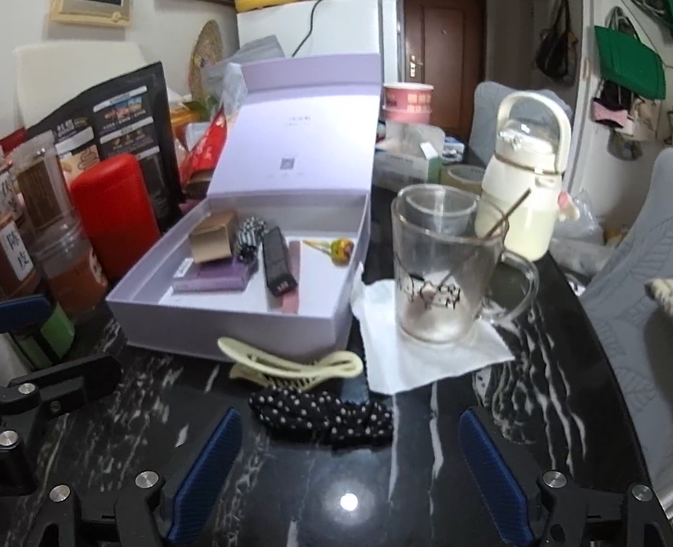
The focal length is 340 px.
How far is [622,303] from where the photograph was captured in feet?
1.21

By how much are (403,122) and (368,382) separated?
0.43 meters

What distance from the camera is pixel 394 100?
508 millimetres

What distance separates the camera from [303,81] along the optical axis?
484mm

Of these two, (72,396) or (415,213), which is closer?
(72,396)

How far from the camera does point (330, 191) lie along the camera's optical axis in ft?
1.32

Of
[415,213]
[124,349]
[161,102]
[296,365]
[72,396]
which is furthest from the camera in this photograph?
[161,102]

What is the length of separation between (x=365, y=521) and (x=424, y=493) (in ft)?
0.14

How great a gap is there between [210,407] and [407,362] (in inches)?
6.31

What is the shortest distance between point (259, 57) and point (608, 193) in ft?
6.65

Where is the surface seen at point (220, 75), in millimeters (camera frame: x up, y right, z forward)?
(438, -253, 613)

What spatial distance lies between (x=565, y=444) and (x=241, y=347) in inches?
10.10

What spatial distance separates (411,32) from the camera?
295.5 cm

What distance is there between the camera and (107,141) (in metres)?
0.39

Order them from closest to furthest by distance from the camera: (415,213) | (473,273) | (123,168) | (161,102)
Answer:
(473,273) → (415,213) → (123,168) → (161,102)

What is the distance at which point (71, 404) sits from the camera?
0.295 ft

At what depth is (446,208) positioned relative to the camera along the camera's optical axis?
0.27 meters

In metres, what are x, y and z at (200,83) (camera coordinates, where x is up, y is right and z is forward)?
(0.438, -0.306, 0.631)

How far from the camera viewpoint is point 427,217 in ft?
0.89

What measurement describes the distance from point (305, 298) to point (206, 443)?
0.24m

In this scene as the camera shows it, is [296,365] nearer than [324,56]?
Yes

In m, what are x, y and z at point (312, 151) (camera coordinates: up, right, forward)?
(0.163, -0.033, 0.428)

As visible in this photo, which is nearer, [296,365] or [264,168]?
[296,365]
